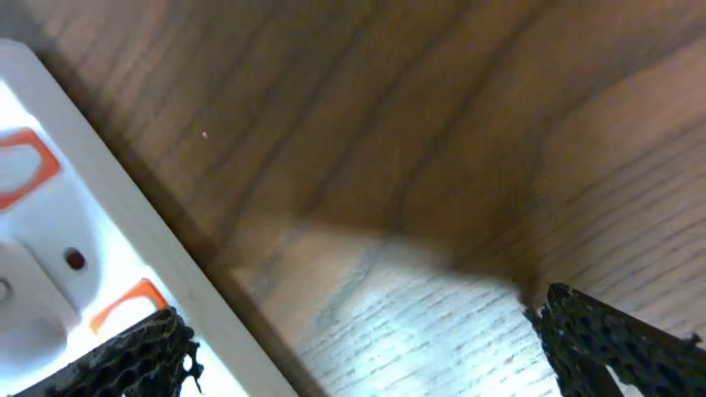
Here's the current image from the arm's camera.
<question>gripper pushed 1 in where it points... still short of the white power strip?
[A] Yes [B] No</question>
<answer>B</answer>
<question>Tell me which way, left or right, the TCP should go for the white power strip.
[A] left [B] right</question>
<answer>A</answer>
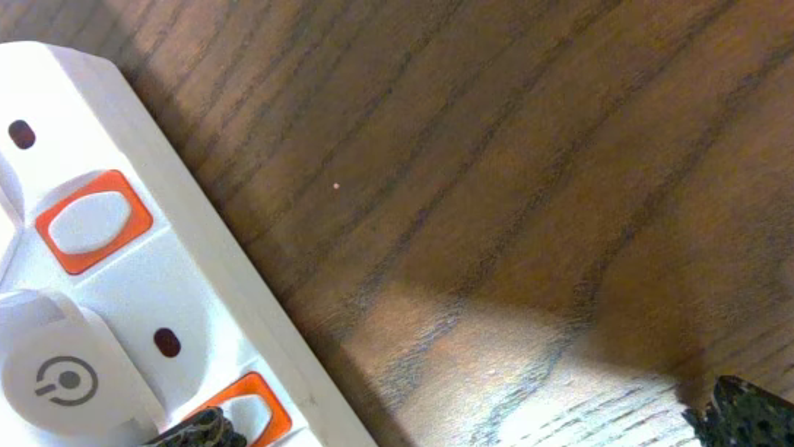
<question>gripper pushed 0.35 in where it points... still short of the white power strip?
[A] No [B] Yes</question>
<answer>B</answer>
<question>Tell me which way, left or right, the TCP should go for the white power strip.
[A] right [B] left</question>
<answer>B</answer>
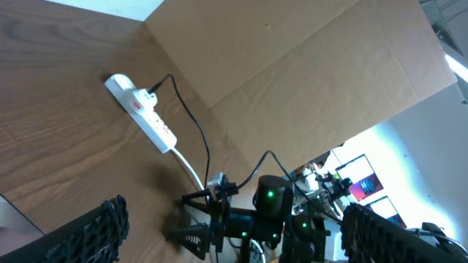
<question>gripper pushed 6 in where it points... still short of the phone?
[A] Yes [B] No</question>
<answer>B</answer>
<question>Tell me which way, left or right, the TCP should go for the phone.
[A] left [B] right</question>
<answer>A</answer>
